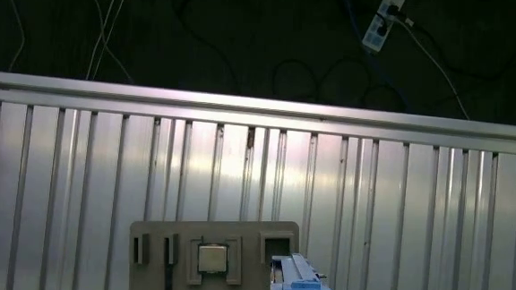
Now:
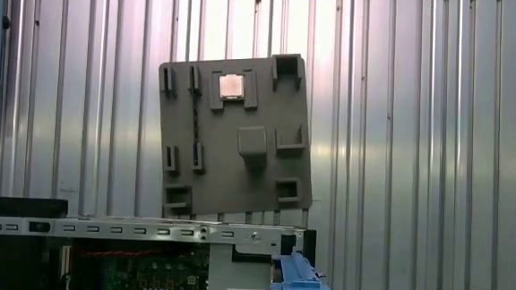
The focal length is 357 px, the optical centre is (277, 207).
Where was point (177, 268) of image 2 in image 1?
out of view
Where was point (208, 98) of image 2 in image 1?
[184, 269]
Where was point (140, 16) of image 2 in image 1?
[110, 161]
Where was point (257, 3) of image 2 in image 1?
[249, 149]
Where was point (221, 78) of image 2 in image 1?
[201, 247]
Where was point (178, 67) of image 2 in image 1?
[152, 229]
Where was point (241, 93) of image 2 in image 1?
[223, 267]
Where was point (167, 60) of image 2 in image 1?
[140, 216]
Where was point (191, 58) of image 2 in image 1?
[168, 215]
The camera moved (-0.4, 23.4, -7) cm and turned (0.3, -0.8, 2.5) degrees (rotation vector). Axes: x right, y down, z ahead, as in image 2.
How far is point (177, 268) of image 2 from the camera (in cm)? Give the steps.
Same point in image 1: out of view, so can't triangulate
Depth by eye: about 48.3 cm
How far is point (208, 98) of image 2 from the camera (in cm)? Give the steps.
Same point in image 1: (184, 269)
Lens distortion: small
Corrected for the turn = (184, 269) rotated by (-0.3, 0.8, -2.5) degrees = (192, 275)
Disparity in y = 275 - 98 = 177 px
Pixels from centre = 275 - 207 = 68 px
Depth = (focal length * move down - pixels from centre * move ahead) / disparity = (357 * 23.4 - 68 * (-7)) / 177 = (8353.8 - (-476)) / 177 = 8829.8 / 177 = 49.9 cm
